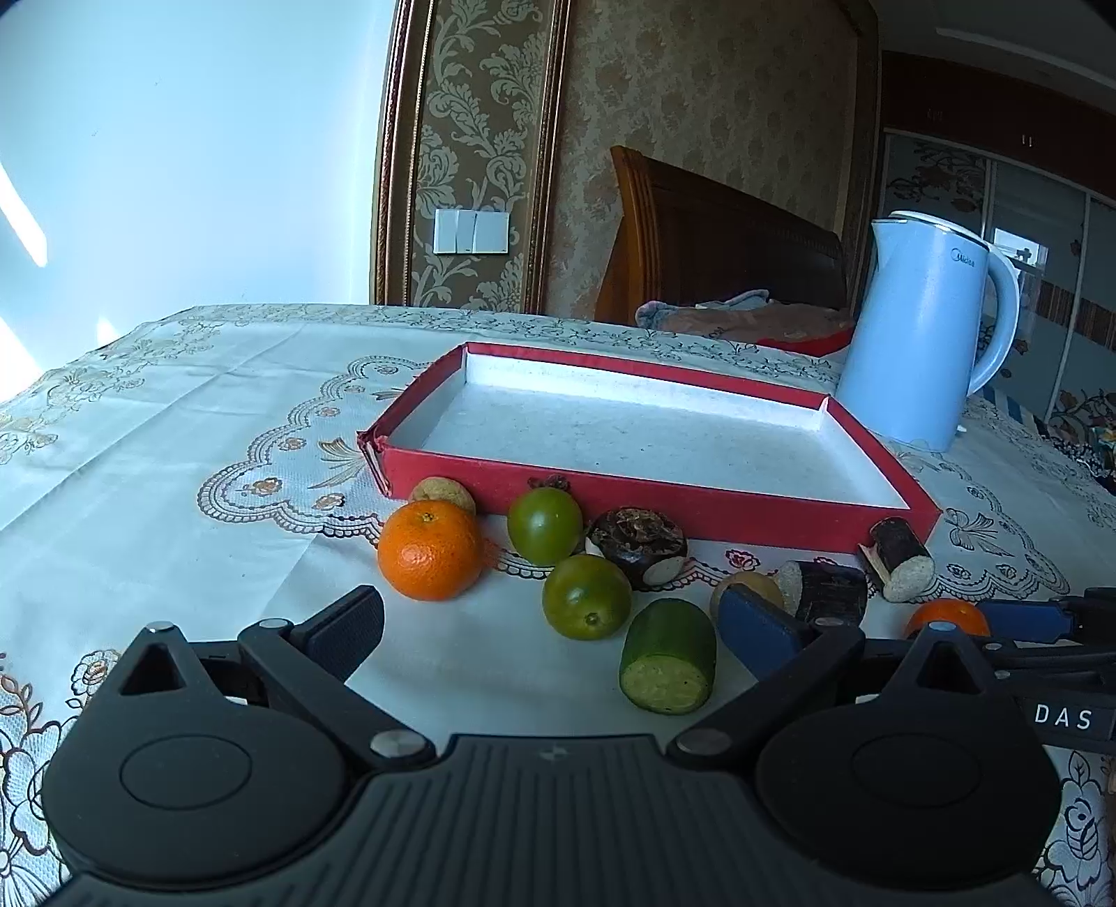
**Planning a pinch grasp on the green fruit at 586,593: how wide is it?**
1.3 inches

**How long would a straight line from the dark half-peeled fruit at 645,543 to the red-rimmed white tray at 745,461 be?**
6.3 inches

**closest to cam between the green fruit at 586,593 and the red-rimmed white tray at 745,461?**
The green fruit

